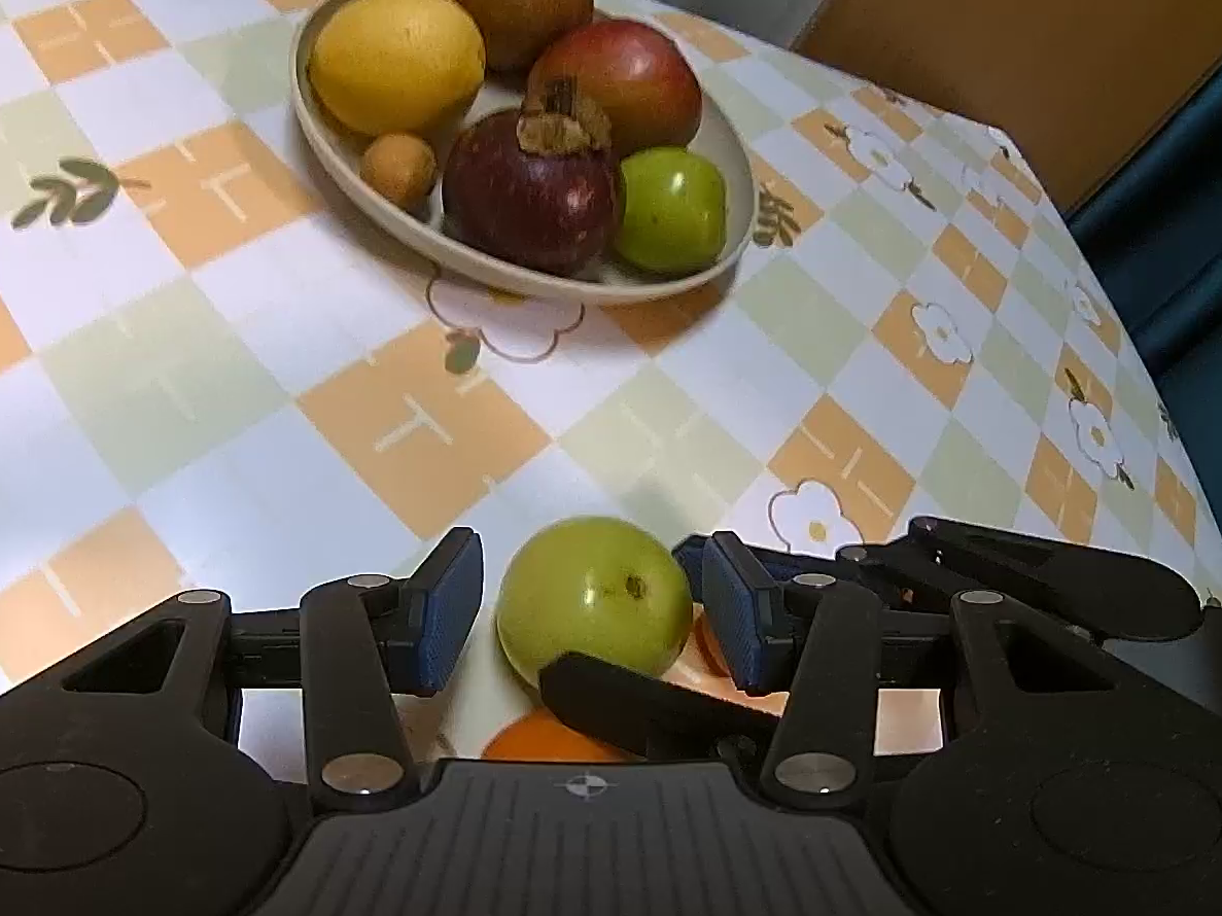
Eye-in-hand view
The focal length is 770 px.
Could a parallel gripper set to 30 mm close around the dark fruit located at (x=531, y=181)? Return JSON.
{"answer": false}

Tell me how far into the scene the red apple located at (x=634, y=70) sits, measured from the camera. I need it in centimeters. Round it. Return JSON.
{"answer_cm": 26}

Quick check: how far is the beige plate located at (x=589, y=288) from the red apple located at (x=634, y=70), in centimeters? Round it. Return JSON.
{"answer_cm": 9}

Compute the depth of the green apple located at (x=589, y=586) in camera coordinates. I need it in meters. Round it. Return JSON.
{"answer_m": 0.16}

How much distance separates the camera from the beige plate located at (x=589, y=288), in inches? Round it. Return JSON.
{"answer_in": 9}

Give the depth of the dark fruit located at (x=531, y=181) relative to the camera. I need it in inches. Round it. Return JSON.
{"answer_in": 9}

